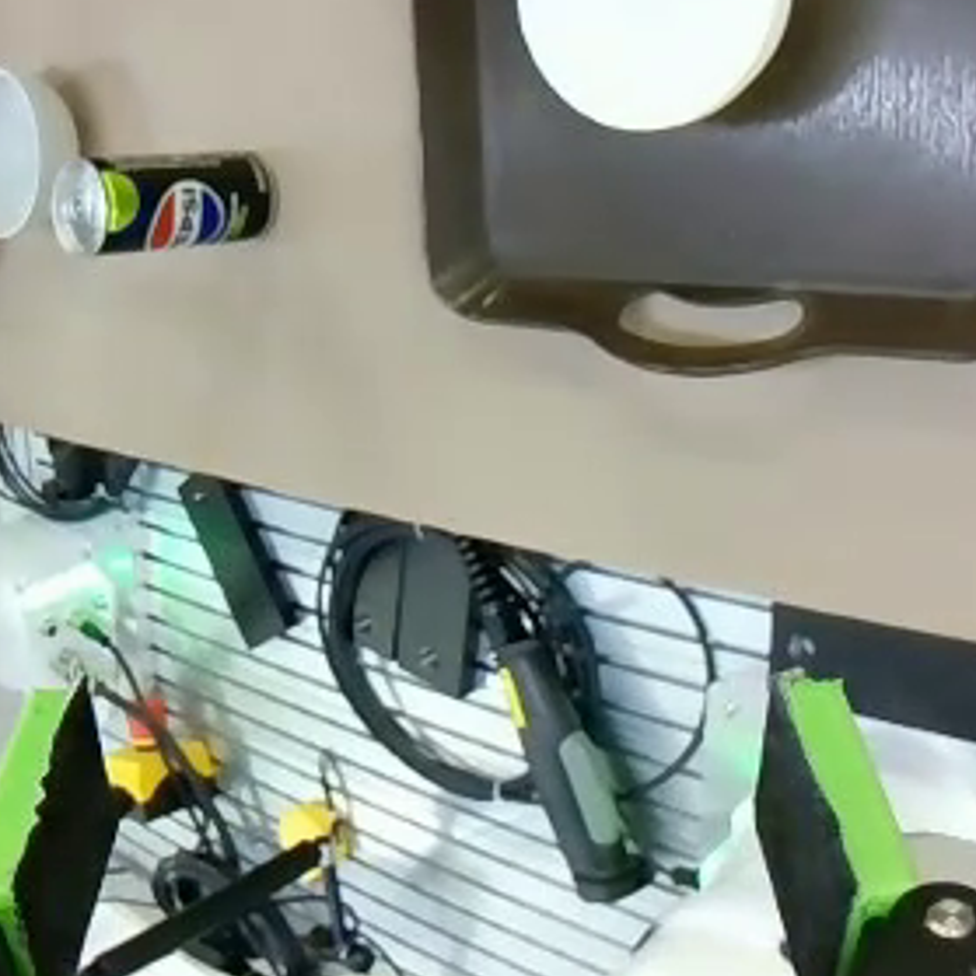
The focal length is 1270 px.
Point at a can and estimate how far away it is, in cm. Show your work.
Position in the image: (145, 204)
Endpoints: (161, 160), (164, 251)
Size in the image = sqrt((164 - 161)^2 + (251 - 160)^2) = 91 px
Physical size ≈ 4.7 cm
Depth = focal length * physical size / size in the image = 1270 * 4.7 / 91 = 65.6 cm
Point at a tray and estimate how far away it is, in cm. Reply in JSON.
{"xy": [862, 194], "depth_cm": 46.8}
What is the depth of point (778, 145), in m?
0.488
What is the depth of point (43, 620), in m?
1.096
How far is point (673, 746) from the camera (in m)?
0.751
